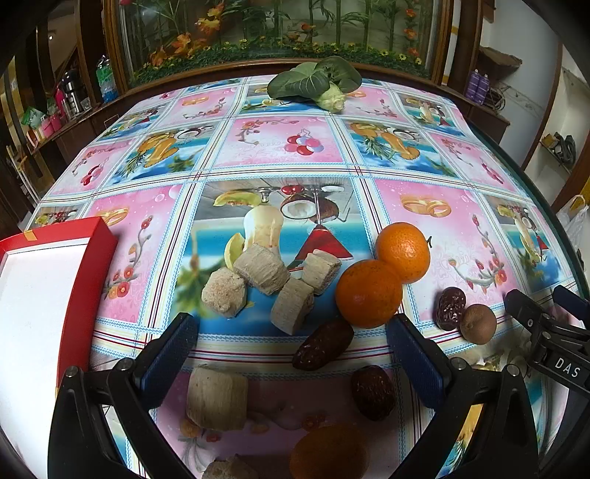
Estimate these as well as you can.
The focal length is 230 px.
depth offset the spot at pixel <461, 195> relative to the spot at pixel <474, 243> (cm)	4
more remote of the spot at pixel <240, 130> and the spot at pixel <212, 191>	spot at pixel <240, 130>
the spot at pixel <381, 415> z distance from camera (cm)	7
